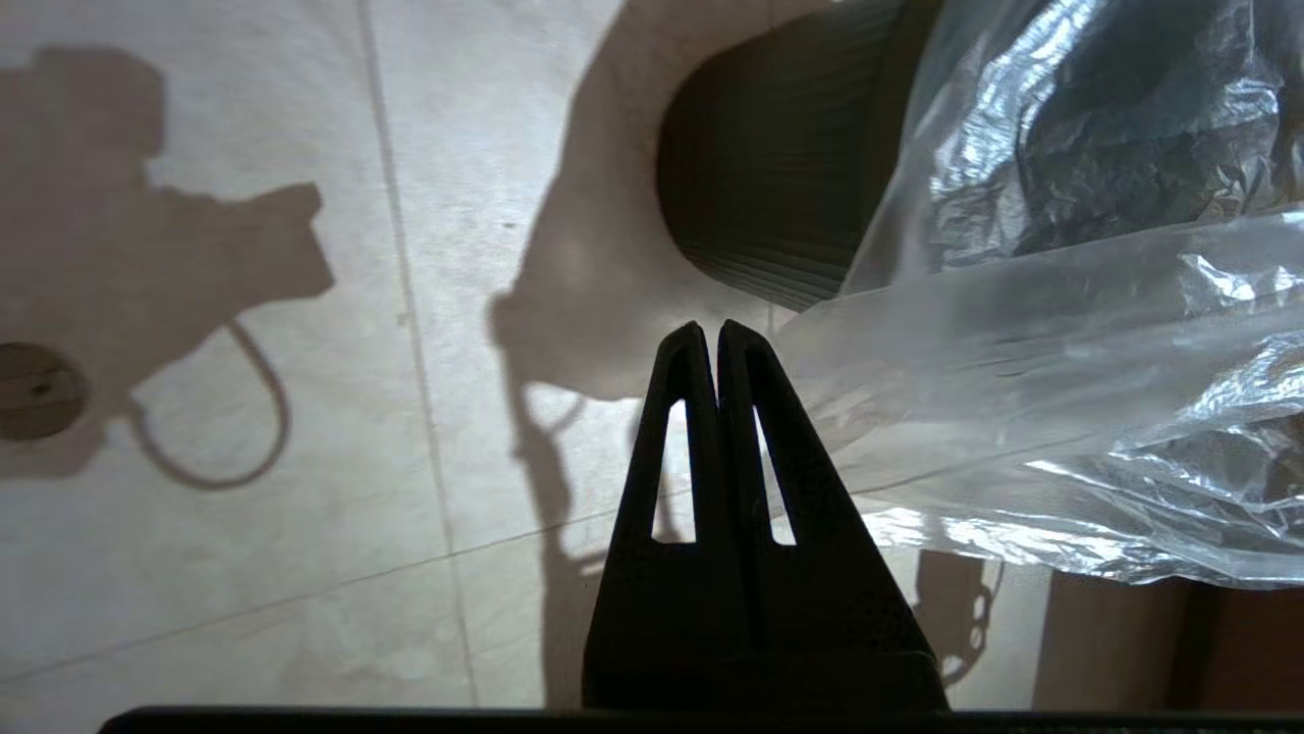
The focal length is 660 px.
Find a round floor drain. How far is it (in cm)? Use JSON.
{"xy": [43, 385], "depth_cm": 39.1}
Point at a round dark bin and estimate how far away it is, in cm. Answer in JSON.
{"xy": [780, 128], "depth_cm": 36.6}
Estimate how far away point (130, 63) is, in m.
0.374
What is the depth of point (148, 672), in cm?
45.6
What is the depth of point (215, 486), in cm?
44.5
